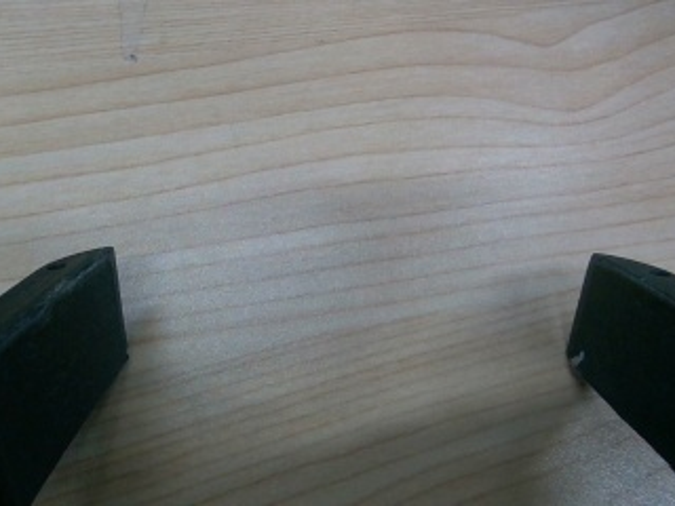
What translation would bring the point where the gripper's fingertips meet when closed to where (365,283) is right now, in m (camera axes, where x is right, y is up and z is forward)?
(0.006, 0.000, 0.003)

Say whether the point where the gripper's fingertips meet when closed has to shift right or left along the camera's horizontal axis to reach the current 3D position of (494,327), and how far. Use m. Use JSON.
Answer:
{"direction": "right", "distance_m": 0.037}

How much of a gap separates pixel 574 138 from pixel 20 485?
154mm

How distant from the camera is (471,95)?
0.468ft

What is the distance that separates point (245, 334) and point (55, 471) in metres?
0.046

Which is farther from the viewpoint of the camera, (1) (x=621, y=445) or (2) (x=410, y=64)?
(2) (x=410, y=64)

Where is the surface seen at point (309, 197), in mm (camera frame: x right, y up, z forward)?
(-8, 15, 125)

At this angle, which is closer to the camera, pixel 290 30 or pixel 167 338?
pixel 167 338

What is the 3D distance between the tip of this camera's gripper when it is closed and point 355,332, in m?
0.012

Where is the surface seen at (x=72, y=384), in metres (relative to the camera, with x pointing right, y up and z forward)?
(-0.041, -0.020, 0.068)

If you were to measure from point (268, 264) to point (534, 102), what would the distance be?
96 mm

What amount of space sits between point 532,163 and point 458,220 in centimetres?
3.0

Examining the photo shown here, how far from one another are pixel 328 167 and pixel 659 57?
4.59 inches

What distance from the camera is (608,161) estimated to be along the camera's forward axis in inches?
5.45

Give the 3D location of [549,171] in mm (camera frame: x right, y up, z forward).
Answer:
(60, 23, 135)

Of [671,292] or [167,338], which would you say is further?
[167,338]

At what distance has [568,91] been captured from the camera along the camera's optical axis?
14.6 centimetres

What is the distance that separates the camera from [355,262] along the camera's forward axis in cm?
11.9

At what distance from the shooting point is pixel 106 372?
3.06 inches

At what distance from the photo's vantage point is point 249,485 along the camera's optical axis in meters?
0.097

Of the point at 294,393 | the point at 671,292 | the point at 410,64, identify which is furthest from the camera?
the point at 410,64

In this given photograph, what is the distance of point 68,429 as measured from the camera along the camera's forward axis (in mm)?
67

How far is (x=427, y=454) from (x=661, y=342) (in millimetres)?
51

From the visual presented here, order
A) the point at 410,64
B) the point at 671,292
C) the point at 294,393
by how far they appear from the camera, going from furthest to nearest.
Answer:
the point at 410,64
the point at 294,393
the point at 671,292

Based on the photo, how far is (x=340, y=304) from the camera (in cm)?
11.4

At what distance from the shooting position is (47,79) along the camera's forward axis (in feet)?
0.427

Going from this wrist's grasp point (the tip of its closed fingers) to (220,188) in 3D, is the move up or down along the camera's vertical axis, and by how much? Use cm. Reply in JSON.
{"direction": "up", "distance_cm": 2.5}
